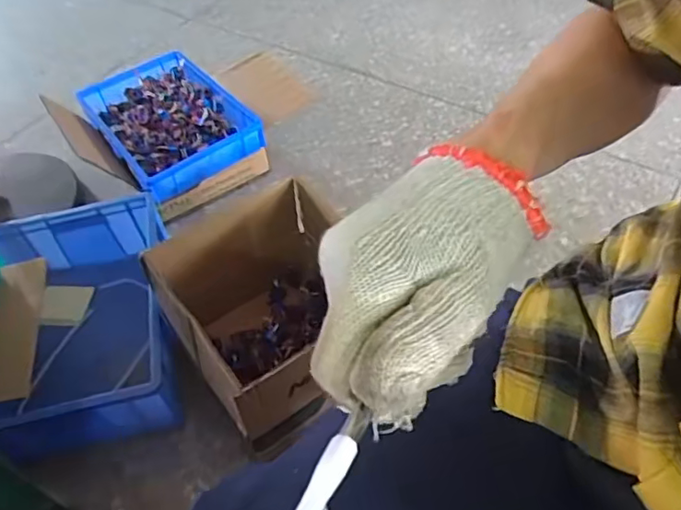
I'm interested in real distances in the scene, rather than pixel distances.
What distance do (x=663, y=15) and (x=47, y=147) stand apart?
1599 millimetres

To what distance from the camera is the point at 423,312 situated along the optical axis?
0.227 metres

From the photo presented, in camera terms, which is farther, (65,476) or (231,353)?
(231,353)

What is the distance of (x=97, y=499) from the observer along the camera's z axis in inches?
35.29

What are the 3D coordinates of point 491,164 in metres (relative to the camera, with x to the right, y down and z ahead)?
(0.068, -0.041, 0.260)

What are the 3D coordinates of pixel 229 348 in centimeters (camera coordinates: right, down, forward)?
(-20.6, 17.4, 106.8)

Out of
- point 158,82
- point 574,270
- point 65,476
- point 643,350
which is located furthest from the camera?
point 158,82

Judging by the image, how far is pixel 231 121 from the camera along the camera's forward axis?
131.1 centimetres

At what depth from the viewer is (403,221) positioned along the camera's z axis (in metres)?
0.242

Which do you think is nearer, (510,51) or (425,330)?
(425,330)

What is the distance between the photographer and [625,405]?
1.239 ft

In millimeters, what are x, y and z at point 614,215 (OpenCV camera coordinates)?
(617, -88, 1296)

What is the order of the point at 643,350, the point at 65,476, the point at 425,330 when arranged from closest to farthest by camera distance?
1. the point at 425,330
2. the point at 643,350
3. the point at 65,476

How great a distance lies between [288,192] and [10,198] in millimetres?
810

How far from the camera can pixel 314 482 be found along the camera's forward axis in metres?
0.187

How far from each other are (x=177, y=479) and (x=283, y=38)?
134.9 centimetres

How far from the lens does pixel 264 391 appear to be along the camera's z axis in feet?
2.654

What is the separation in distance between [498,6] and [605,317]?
5.304ft

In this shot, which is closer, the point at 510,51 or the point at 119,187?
the point at 119,187

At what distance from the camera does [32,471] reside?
875 millimetres

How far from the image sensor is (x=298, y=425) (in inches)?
36.55

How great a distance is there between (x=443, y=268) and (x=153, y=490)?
88.0 cm

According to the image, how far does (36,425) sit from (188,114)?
73.9cm
